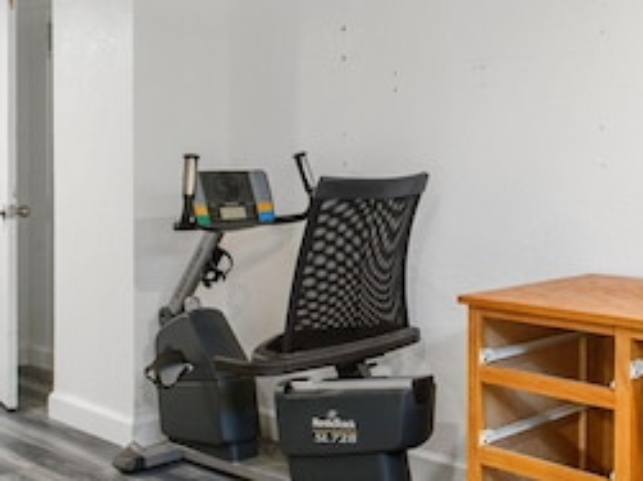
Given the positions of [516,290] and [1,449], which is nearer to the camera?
[516,290]

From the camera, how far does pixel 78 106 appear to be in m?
4.06

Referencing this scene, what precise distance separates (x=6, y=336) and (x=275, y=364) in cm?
228

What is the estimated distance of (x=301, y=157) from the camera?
11.0 feet

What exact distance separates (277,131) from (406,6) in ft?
2.76

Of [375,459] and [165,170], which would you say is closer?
[375,459]

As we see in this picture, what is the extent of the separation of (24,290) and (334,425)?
3.12 metres

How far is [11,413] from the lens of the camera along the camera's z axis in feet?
14.7

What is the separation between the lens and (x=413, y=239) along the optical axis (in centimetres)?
327

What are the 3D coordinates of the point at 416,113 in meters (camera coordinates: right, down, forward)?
(0.35, -0.46, 3.22)

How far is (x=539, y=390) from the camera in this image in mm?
2184

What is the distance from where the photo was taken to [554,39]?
2.76 meters

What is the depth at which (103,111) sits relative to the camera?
3898 millimetres

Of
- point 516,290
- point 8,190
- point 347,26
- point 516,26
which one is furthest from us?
point 8,190

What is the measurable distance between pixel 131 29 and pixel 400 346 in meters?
1.77

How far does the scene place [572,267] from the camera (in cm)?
276

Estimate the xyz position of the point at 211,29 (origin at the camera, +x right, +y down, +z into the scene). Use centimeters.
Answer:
(-46, -92, 393)

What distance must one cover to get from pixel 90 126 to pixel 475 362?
232 cm

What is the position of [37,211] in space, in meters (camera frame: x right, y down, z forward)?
(-1.59, -0.18, 5.36)

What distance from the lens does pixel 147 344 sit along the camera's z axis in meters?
3.84

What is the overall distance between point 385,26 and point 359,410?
1.42m

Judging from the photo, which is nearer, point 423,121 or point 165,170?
point 423,121

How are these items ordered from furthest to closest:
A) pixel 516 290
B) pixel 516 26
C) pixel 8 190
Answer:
pixel 8 190
pixel 516 26
pixel 516 290
